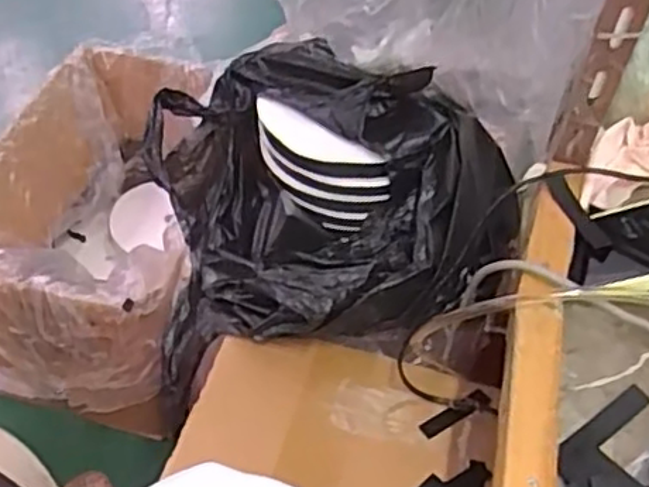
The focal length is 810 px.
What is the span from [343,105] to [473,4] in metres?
0.152

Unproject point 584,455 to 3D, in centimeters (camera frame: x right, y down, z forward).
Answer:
(15.1, 12.4, 47.4)

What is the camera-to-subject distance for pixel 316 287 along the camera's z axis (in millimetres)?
717

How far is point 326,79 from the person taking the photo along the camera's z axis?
0.851 metres

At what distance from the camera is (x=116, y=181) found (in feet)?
4.483

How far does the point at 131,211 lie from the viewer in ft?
4.415

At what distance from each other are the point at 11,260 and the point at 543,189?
2.370 feet

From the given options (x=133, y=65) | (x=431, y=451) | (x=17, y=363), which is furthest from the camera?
(x=133, y=65)

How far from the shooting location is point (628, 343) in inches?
21.30

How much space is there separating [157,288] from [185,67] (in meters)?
0.460

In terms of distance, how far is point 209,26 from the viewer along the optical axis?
2.062m

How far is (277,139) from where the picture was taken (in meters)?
0.821

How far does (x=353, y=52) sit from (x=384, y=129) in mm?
82

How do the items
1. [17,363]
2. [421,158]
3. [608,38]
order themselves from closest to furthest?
[608,38]
[421,158]
[17,363]

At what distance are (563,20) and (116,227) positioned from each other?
878mm

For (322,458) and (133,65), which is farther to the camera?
(133,65)

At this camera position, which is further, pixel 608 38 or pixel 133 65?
pixel 133 65

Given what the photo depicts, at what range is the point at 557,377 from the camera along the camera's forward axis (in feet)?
1.623

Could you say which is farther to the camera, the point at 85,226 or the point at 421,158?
the point at 85,226

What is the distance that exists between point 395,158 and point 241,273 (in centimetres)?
18.5

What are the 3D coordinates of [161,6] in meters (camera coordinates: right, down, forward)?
(-0.410, -0.595, 2.040)

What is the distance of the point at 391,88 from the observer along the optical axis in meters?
0.793

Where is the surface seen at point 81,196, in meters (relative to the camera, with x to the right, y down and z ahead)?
(-0.393, -0.075, 1.287)
